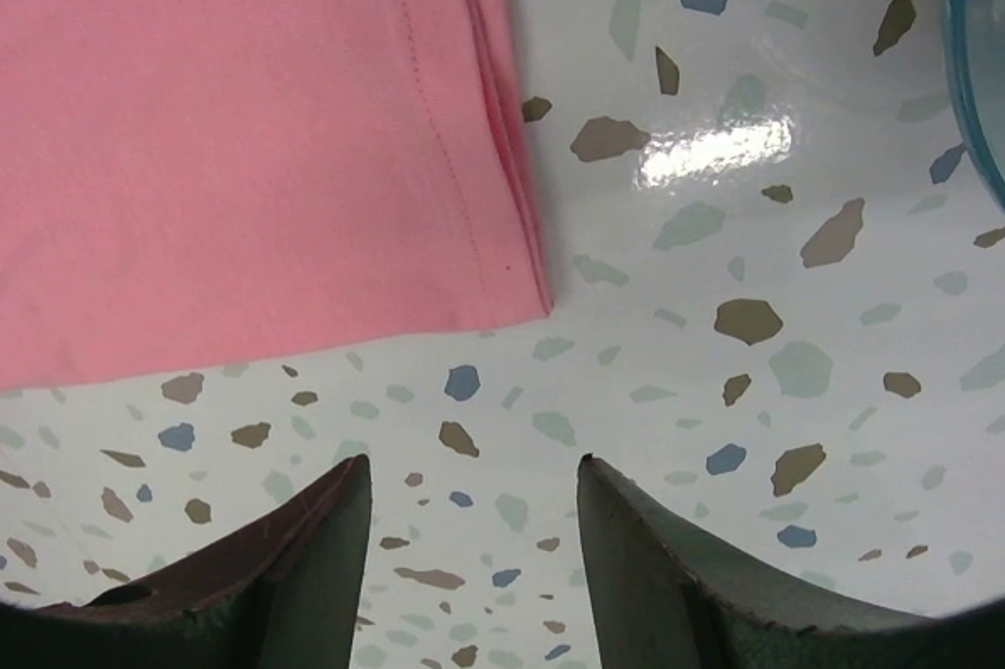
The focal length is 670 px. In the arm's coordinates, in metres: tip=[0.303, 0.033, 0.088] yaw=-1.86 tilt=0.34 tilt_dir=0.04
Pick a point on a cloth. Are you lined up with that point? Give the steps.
Cloth: pixel (189, 172)
Where the gripper would land: (503, 318)
Offset right in the picture ≈ -0.096 m
Offset up in the picture ≈ 0.045 m
Picture right, in the arm's axes = (cos(yaw), sin(yaw)) = (cos(-1.86), sin(-1.86)) = (-0.285, -0.958)
Picture up, in the arm's axes = (-sin(yaw), cos(yaw)) = (0.958, -0.285)
Move = offset right · picture right + offset up · picture up = -0.096 · (-0.285, -0.958) + 0.045 · (0.958, -0.285) = (0.070, 0.079) m
Goal = tip + move = (0.303, 0.033) + (0.070, 0.079) = (0.373, 0.112) m
Distance to move = √(0.070² + 0.079²) = 0.106 m
Lined up (within 0.02 m)? 0.106 ≥ 0.02, so no
